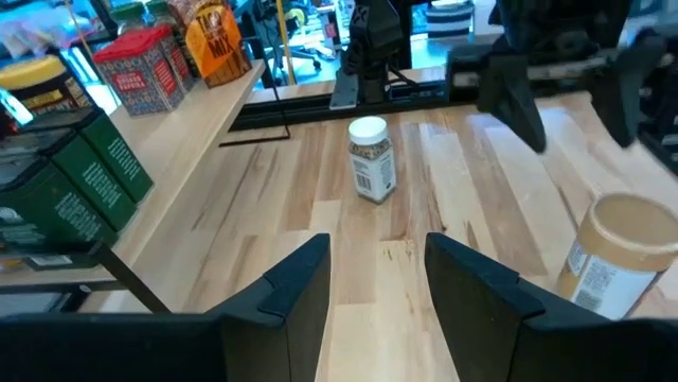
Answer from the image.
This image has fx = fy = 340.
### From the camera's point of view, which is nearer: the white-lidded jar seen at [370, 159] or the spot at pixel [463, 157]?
the white-lidded jar seen at [370, 159]

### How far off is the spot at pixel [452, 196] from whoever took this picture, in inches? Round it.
18 inches

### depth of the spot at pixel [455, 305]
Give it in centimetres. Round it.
8 centimetres

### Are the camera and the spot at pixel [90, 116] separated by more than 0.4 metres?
no

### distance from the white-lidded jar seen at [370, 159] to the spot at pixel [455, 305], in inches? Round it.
13 inches

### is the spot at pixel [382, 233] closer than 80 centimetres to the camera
yes

